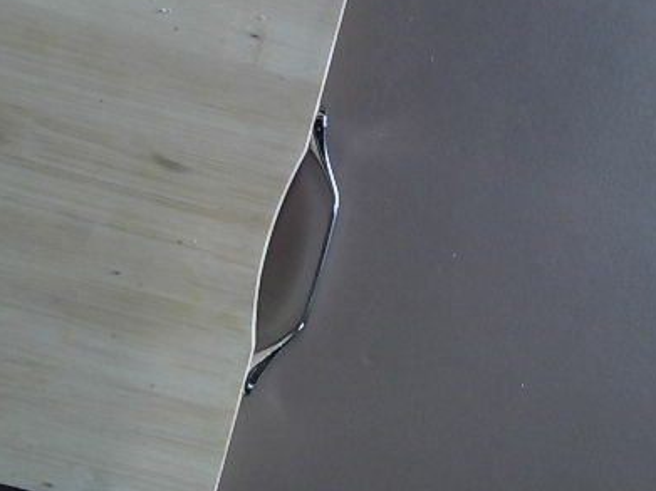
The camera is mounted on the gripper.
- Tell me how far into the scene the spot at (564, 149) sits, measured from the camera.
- about 316 millimeters
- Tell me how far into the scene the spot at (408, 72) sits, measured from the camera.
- about 307 millimeters
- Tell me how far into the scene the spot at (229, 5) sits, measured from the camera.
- about 287 millimeters
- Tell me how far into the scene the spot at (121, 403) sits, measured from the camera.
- about 310 millimeters
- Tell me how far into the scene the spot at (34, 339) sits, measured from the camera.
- about 303 millimeters
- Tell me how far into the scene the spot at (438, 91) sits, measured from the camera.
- about 309 millimeters
